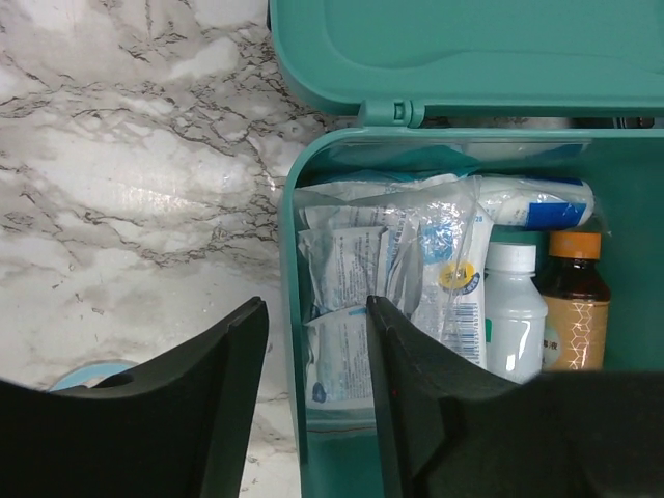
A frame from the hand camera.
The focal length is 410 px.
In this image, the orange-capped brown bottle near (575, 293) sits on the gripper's right.
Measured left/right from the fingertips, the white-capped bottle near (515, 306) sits 111 mm to the right.
